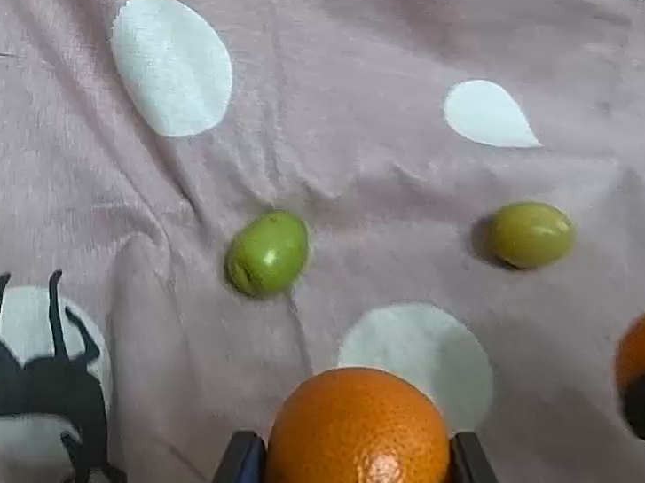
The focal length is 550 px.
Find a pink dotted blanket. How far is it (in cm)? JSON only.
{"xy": [272, 42], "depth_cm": 25.1}
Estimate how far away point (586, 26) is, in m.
0.310
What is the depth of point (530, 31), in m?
0.303
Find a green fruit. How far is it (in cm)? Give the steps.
Position in the image: (268, 253)
Opposite edges: (246, 296), (289, 211)
Apparent span = √((289 - 246)² + (296 - 211)²) = 95 px
Real span ≈ 4.3 cm
Depth = focal length × real span / apparent span = 550 × 4.3 / 95 = 24.9 cm
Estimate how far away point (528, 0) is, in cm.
28.5
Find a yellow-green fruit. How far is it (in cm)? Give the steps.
Position in the image: (531, 235)
Opposite edges: (530, 201), (530, 269)
Apparent span = 269 - 201 = 68 px
Real span ≈ 3.4 cm
Depth = focal length × real span / apparent span = 550 × 3.4 / 68 = 27.5 cm
